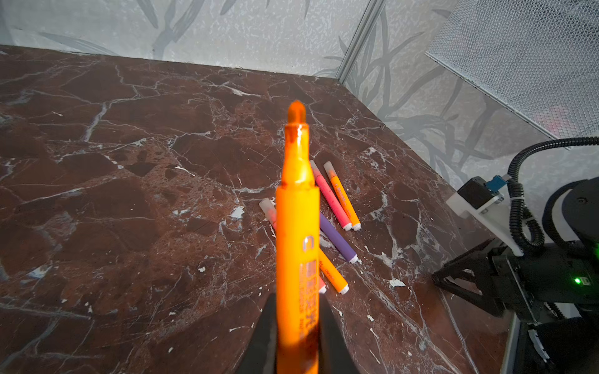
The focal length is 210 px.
What's the camera depth reading for point x=188, y=139? Tell me briefly. -> Roughly 0.322 metres.
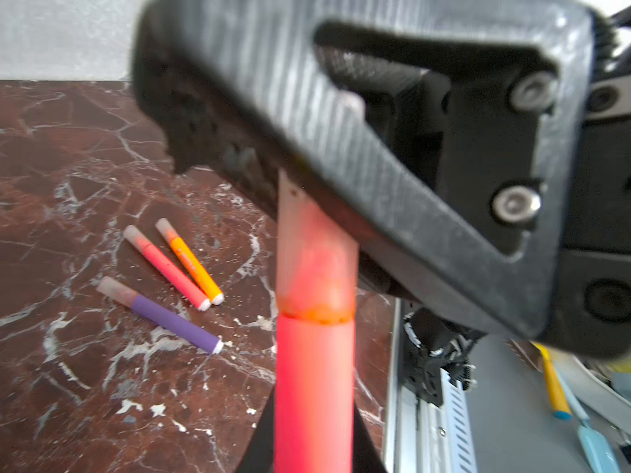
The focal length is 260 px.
What's the camera depth reading for point x=71, y=217? Tell me briefly. -> Roughly 0.300 metres.
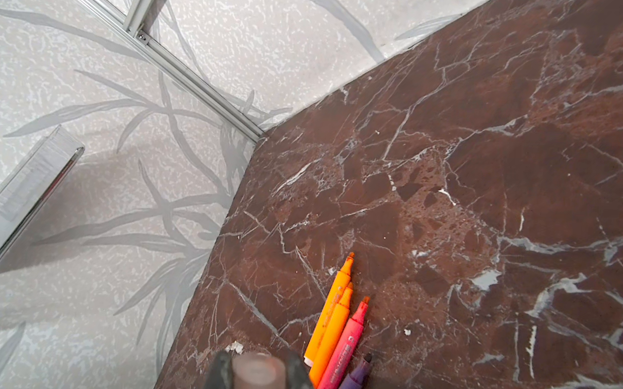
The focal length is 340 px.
What's the camera depth reading for point x=94, y=296? Tell me briefly. -> Roughly 0.608 metres.
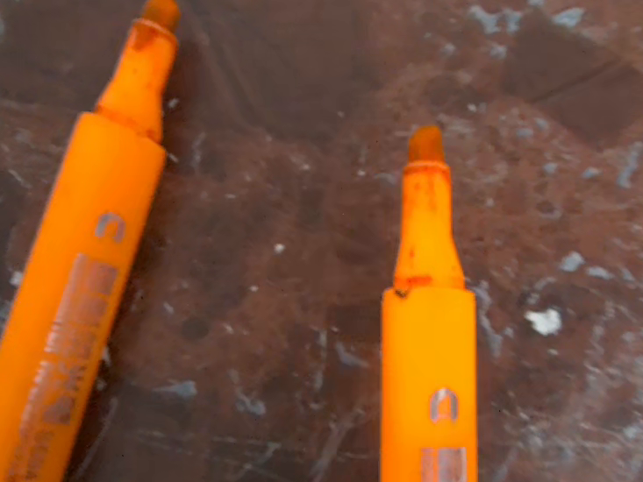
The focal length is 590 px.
What's the camera depth reading for point x=295, y=443? Tell me briefly. -> Roughly 0.112 metres.
